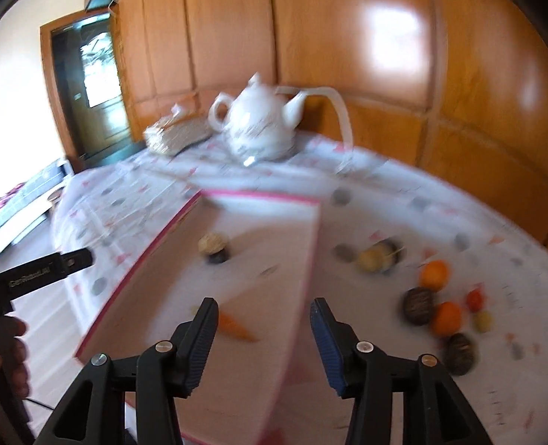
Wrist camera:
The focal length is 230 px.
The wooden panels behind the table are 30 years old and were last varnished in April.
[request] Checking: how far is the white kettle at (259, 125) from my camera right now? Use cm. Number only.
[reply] 43.9
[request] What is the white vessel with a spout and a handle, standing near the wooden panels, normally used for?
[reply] It is normally used for holding and pouring hot drinks or hot water.
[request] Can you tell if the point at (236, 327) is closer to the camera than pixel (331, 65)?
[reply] Yes.
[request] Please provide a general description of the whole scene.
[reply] A table with a patterned white covering stands in front of wooden panels, and black gripper fingers reach in from the lower edge of the view. A shallow open container with a pinkish-red rim holds a few small items, while several dark, orange, red and yellowish round objects lie to its right. A white pot with a spout stands toward the back of the table.
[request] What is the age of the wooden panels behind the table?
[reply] The wooden panels behind the table are 30 years old.
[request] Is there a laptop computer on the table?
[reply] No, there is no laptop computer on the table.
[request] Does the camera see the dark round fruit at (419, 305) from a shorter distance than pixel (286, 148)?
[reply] Yes.
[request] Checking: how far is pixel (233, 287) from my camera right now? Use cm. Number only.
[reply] 23.3
